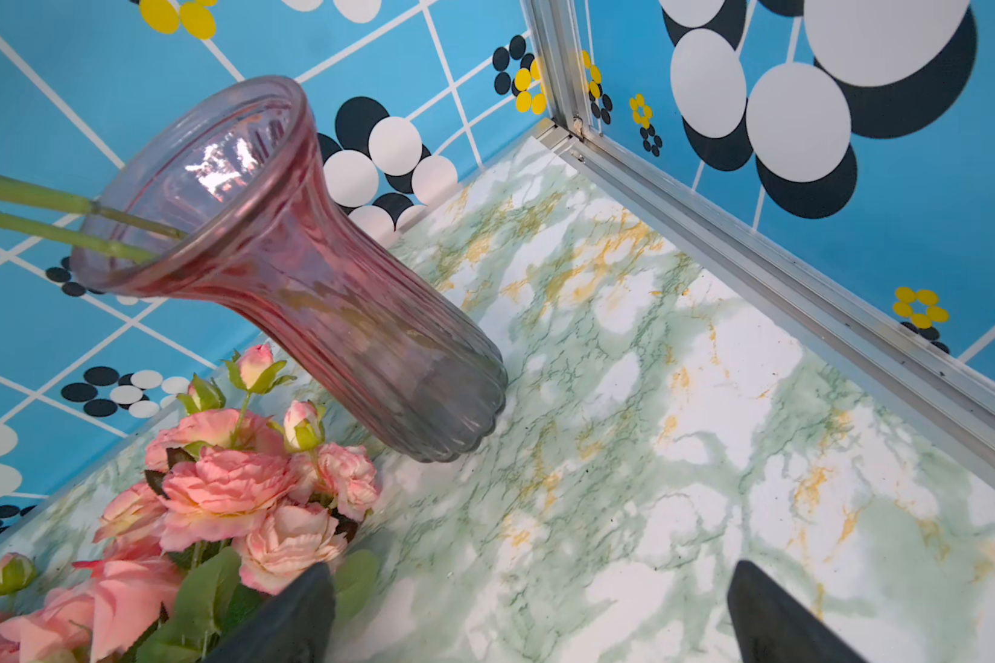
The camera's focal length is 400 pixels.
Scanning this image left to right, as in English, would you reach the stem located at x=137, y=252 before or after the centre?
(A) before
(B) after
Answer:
A
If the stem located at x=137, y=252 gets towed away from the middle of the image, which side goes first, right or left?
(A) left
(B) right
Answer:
A
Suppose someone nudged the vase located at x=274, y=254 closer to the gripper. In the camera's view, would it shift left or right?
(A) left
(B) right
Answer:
B
